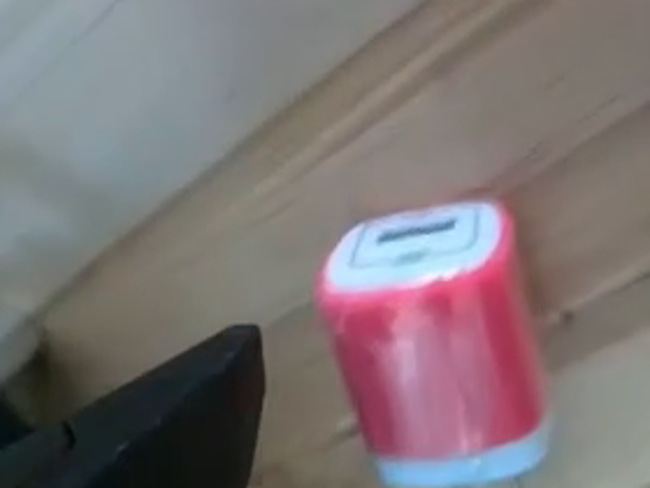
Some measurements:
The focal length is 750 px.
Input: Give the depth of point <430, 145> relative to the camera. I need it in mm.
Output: Maybe 120 millimetres.
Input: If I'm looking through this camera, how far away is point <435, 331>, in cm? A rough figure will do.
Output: It's about 10 centimetres away.
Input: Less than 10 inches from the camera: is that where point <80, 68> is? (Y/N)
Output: Y
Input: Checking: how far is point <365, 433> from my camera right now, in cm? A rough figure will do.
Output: Its depth is about 11 centimetres.
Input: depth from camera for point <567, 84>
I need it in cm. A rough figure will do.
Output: It's roughly 11 centimetres from the lens.
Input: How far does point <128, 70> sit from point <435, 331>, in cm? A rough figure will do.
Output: Estimated: 7 centimetres.
